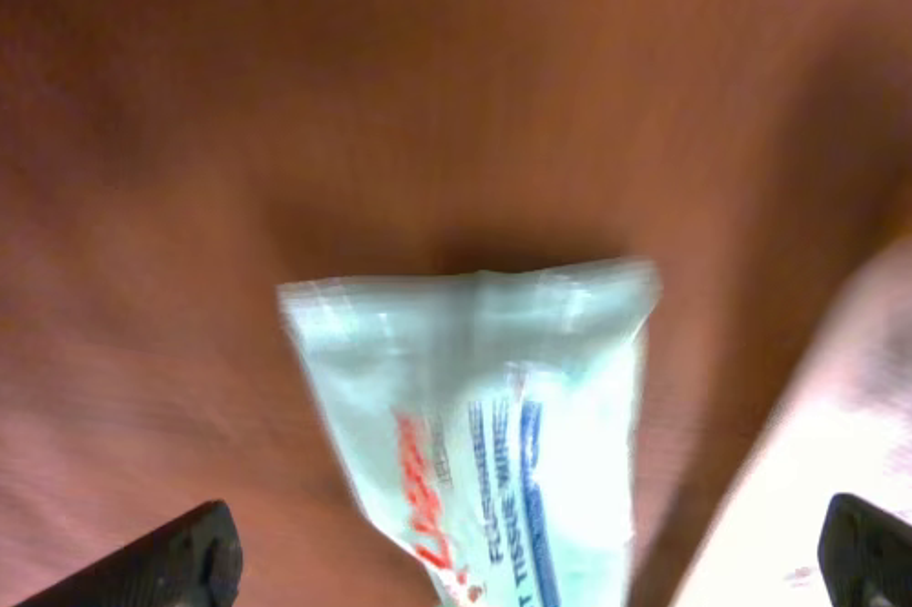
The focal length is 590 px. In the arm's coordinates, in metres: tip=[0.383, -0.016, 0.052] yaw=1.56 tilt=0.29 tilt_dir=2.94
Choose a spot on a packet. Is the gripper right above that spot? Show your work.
Packet: at (473, 369)
Going straight down, the gripper lands at: (523, 471)
Error right in the picture ≈ -0.010 m
Error up in the picture ≈ 0.021 m
Picture right, in the arm's axes = (cos(yaw), sin(yaw)) = (cos(1.56), sin(1.56)) = (0.011, 1.000)
Picture up, in the arm's axes = (-sin(yaw), cos(yaw)) = (-1.000, 0.011)
Move = error right × picture right + error up × picture up = -0.010 × (0.011, 1.000) + 0.021 × (-1.000, 0.011) = (-0.021, -0.010) m
Goal = tip + move = (0.383, -0.016) + (-0.021, -0.010) = (0.362, -0.026) m
Length of the move = √((-0.021)² + (-0.010)²) = 0.023 m
Lined up (within 0.02 m)? 0.023 ≥ 0.02, so no
